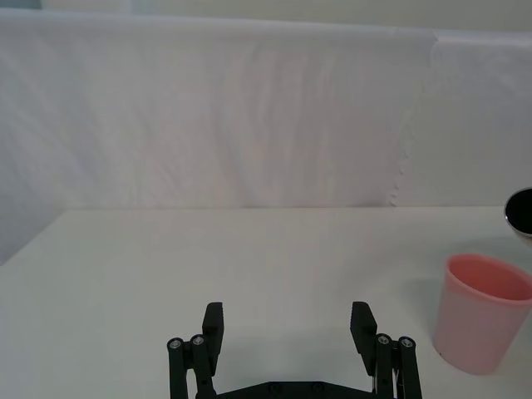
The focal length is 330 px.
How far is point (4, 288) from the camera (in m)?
0.385
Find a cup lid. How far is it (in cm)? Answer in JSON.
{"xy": [484, 312], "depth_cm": 27.0}
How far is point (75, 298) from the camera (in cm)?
37.3
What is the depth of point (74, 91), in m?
0.496
